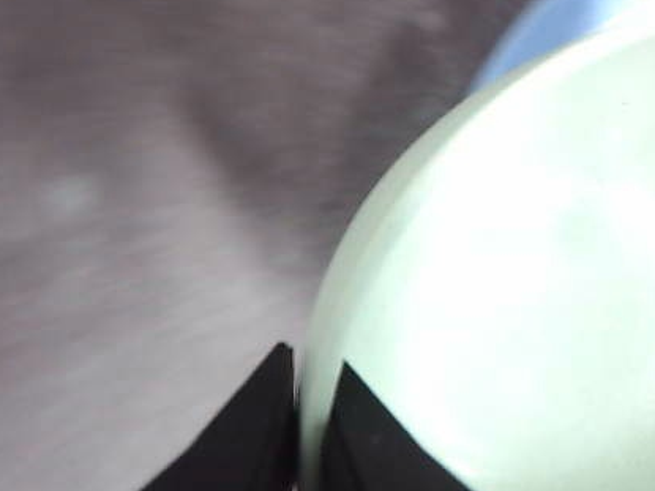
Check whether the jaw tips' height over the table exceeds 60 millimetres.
Yep
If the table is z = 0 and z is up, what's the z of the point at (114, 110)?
It's 0 millimetres up.
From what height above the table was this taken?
The camera is at 223 millimetres.
